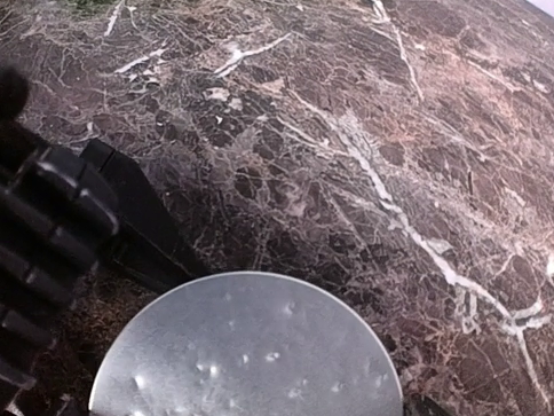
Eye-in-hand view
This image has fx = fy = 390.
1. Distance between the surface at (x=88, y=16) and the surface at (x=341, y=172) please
The surface at (x=88, y=16) and the surface at (x=341, y=172) are 0.260 m apart.
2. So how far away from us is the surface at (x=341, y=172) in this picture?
The camera sees the surface at (x=341, y=172) at a depth of 0.208 m.
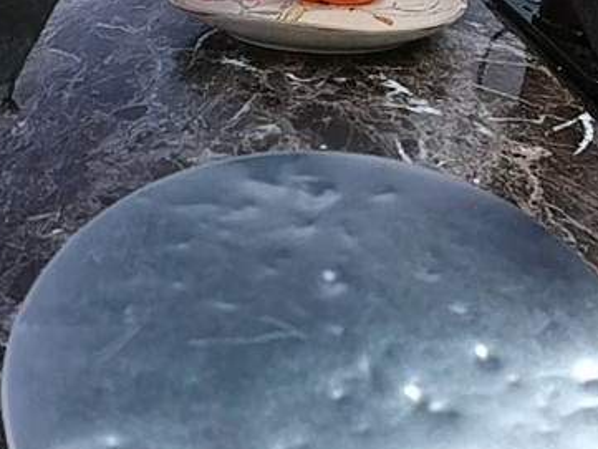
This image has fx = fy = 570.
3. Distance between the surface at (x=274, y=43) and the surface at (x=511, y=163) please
The surface at (x=274, y=43) and the surface at (x=511, y=163) are 0.158 m apart.
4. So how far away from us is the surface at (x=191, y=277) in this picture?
The camera sees the surface at (x=191, y=277) at a depth of 0.074 m.
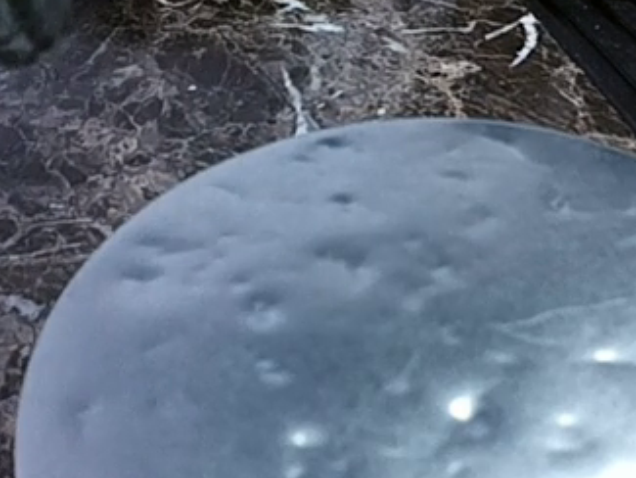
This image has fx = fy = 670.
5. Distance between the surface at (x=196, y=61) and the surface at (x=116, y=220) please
The surface at (x=196, y=61) and the surface at (x=116, y=220) are 0.086 m apart.
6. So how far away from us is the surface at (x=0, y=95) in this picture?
The camera sees the surface at (x=0, y=95) at a depth of 0.219 m.
